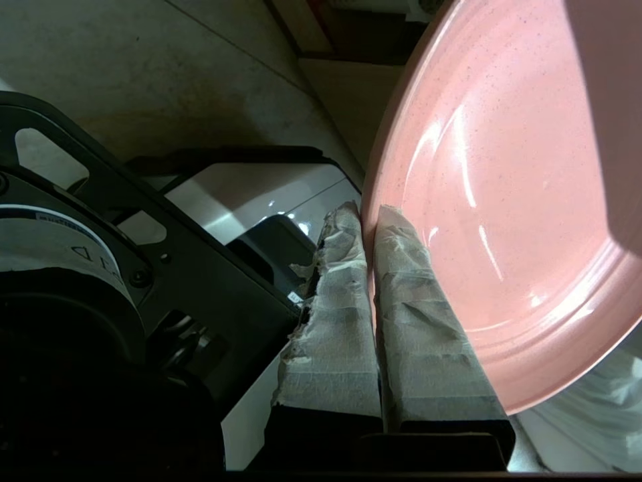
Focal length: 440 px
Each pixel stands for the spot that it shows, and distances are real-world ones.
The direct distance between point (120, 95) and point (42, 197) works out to 456 mm.
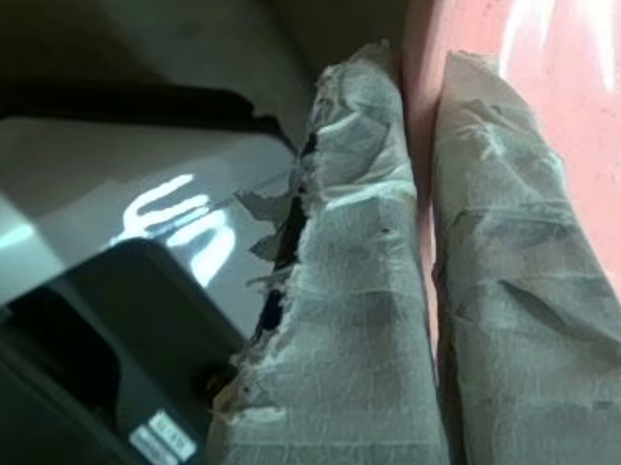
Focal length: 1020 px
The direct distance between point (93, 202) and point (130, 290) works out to 75 mm.
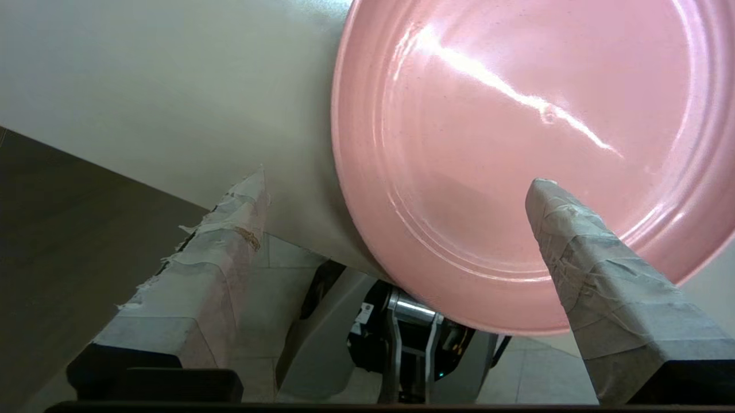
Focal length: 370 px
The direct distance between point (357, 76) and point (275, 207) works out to 70 mm.
